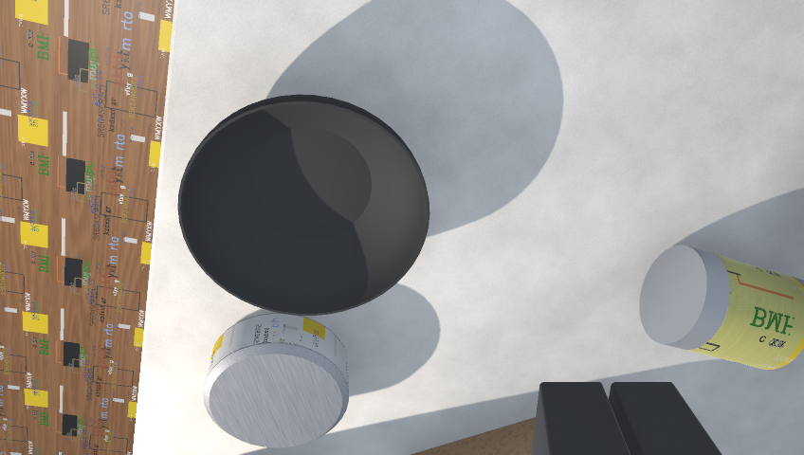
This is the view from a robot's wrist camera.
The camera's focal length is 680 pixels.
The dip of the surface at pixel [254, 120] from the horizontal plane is 37 degrees.
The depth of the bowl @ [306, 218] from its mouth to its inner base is 1.3 inches.
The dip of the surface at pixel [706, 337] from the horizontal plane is 10 degrees.
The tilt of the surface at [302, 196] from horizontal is 0 degrees.
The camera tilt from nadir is 32 degrees.
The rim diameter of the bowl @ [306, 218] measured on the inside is 4.7 inches.
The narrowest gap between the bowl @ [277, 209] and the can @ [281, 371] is 1.1 inches.
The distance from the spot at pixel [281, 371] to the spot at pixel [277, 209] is 3.7 inches.
